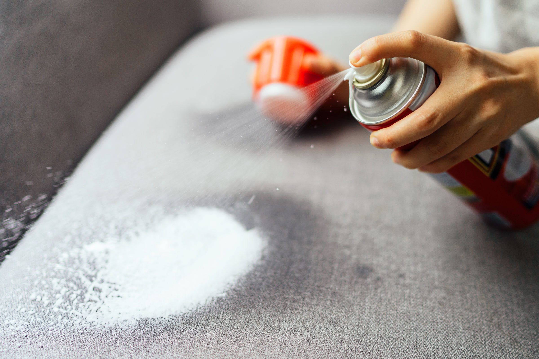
Could you figure out which of the silver can rim and point [348, 252] is farther away?
point [348, 252]
Does the spray nozzle near [368, 73] appear closer to the camera than point [4, 13] in this picture? Answer yes or no.
yes
I want to know how far the silver can rim near [397, 113] is from the spray nozzle near [368, 73]. Report lengths in cm.
3.8 centimeters
Looking at this photo, what's the depth of point [79, 256]? Report lengths in cm.
39.2 centimeters
Is point [148, 268] in excess of 80 centimeters from the lens? Answer yes or no.
no
Straight-line distance, point [348, 252] to point [148, 268]? Report lengths in cm.
19.7 centimeters
